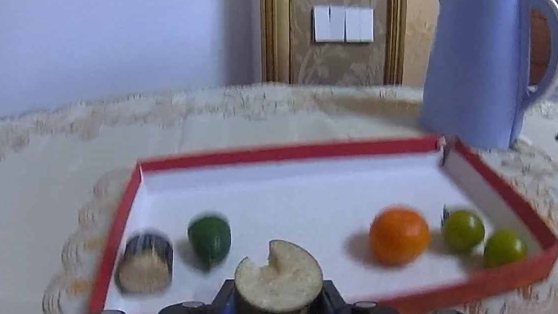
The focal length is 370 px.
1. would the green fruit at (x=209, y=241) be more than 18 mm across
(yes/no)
Yes
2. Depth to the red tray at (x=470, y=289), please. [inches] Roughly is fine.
Approximately 8 in
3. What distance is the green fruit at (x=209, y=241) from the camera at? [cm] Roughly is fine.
Approximately 24 cm
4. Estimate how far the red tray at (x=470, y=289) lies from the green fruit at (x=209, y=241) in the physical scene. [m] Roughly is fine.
Approximately 0.17 m
